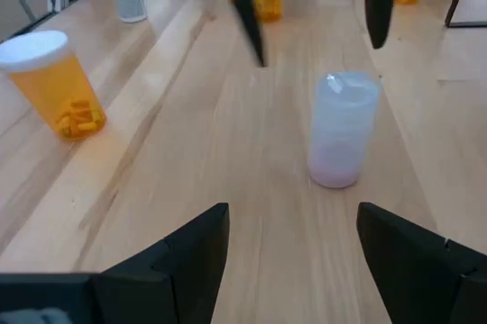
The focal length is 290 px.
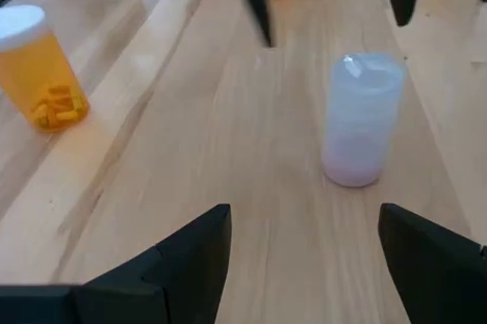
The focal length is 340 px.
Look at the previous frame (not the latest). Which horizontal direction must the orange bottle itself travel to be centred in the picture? right
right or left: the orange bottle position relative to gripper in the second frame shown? left
